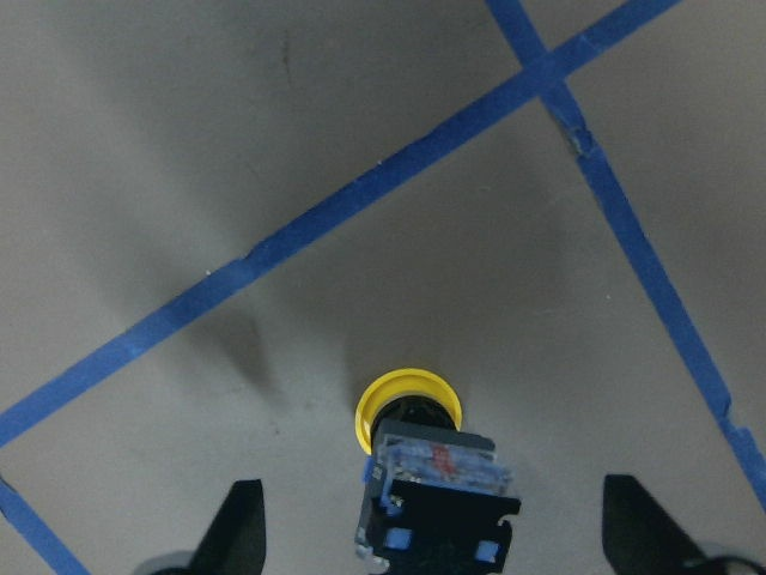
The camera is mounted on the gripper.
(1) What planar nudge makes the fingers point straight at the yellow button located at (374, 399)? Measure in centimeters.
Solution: 1.7 to the left, 1.4 up
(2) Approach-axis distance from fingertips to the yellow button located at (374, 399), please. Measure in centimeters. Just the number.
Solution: 4.1
